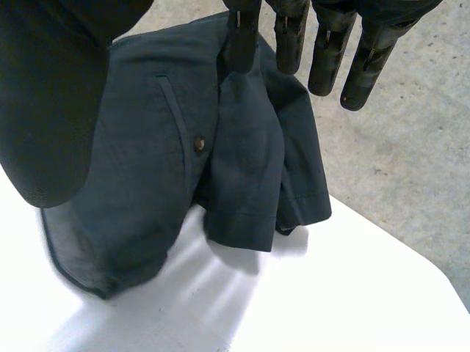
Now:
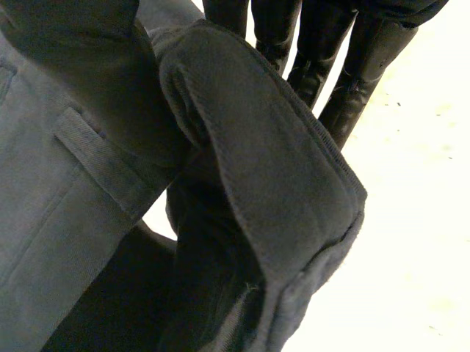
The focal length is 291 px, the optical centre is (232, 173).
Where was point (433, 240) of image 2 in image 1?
[375, 90]
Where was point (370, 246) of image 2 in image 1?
[320, 111]
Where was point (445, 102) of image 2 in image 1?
out of view
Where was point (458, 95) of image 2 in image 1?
out of view
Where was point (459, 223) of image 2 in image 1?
[395, 68]
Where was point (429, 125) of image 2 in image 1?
out of view
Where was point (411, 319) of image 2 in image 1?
[362, 168]
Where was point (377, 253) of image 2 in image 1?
[327, 117]
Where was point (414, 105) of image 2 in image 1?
out of view
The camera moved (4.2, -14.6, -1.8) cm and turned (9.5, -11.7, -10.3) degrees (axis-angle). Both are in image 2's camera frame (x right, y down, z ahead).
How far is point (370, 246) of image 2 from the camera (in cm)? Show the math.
Same point in image 1: (320, 111)
Lens distortion: small
With the camera's turn undone = (320, 111) rotated by (-9.5, 11.7, 10.3) degrees = (394, 180)
Disparity in y = 180 - 246 = -66 px
Pixels from centre = 180 - 173 = 7 px
Depth = (focal length × move down - pixels from centre × move ahead) / disparity = (291 × (-14.6) - 7 × (-1.8)) / (-66) = (-4248.6 - (-12.6)) / (-66) = -4236 / (-66) = 64.2 cm
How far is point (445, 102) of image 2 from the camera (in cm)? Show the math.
Same point in image 1: out of view, so can't triangulate
Depth ≈ 57.1 cm
